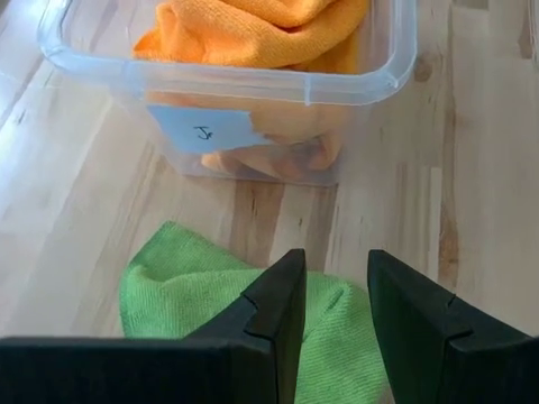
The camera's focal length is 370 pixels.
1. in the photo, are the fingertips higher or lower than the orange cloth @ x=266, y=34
lower
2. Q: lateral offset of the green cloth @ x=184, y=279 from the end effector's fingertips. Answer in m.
0.094 meters left
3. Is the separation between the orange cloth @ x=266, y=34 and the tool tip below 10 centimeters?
no
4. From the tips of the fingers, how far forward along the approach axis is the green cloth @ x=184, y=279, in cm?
11.7 centimeters
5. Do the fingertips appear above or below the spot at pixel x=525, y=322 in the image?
above
